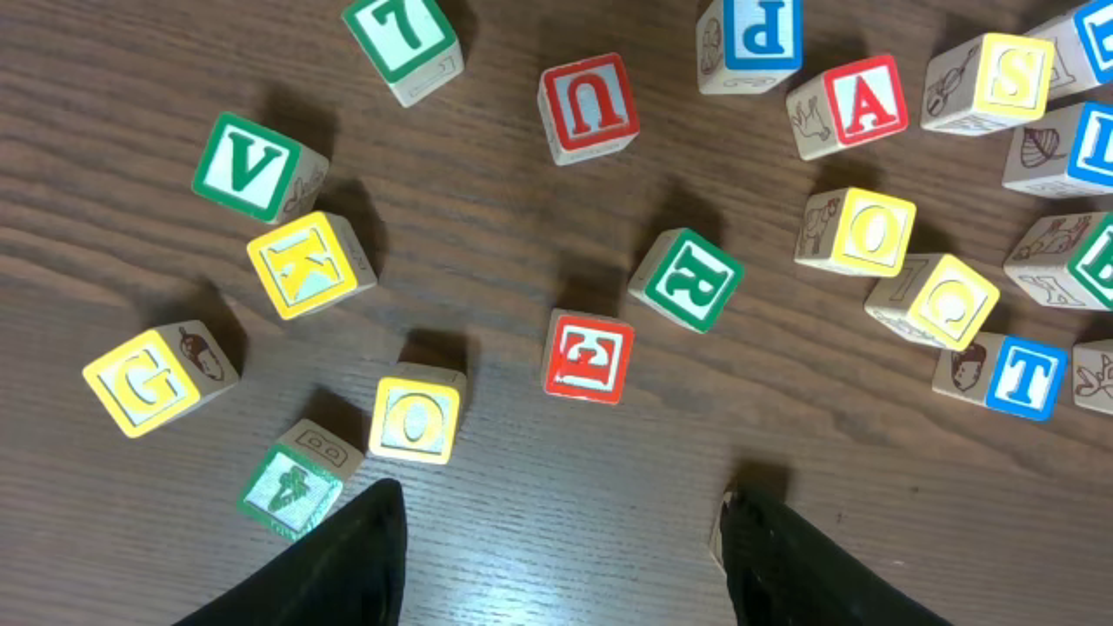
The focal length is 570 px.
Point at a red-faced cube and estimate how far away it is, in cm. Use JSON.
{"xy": [585, 96], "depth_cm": 20.2}
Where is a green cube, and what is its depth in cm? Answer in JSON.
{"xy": [686, 279], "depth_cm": 21.0}
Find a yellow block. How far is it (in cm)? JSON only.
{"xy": [136, 376], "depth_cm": 19.6}
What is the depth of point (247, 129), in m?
0.193
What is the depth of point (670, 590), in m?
0.254
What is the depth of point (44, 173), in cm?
21.6
